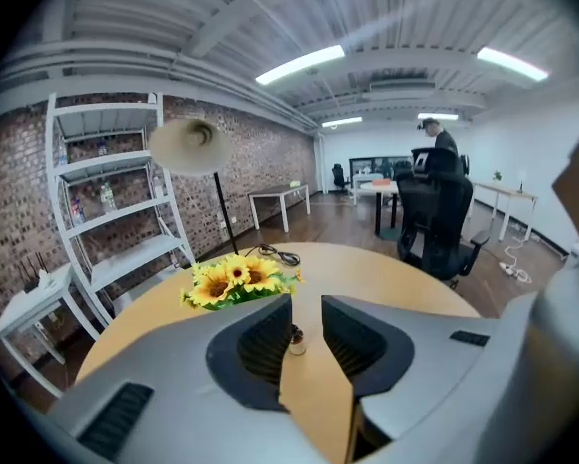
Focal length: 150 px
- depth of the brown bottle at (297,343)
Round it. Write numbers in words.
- Twenty-three centimetres
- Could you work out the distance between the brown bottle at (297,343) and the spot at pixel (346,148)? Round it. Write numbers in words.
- Five hundred ninety-two centimetres
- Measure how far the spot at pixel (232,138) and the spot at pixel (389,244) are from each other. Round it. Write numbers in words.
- Three hundred twelve centimetres
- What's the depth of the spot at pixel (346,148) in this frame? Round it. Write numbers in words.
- Four hundred seventy-six centimetres
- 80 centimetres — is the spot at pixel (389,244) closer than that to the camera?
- No
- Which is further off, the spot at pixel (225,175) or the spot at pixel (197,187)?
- The spot at pixel (225,175)
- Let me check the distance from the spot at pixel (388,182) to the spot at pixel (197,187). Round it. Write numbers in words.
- Two hundred eighty-six centimetres
